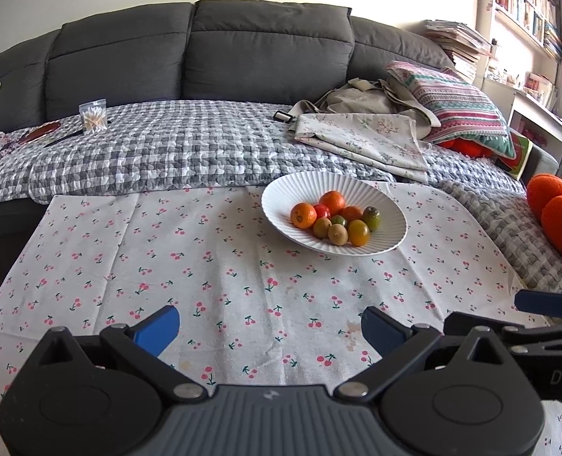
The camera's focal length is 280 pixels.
I'd like the distance from the camera to the white cherry-print cloth seen at (206, 261).
13.5 in

please estimate depth for the grey checked quilt seen at (184, 148)
18.9 in

When you look at this photo, can you tell me which of the two, the ribbed white bowl seen at (285, 194) or the point at (341, 25), is positioned farther away from the camera that took it?
the point at (341, 25)

Distance of the ribbed white bowl seen at (285, 194) relative to the white cherry-print cloth seen at (206, 261)?
6.5 in

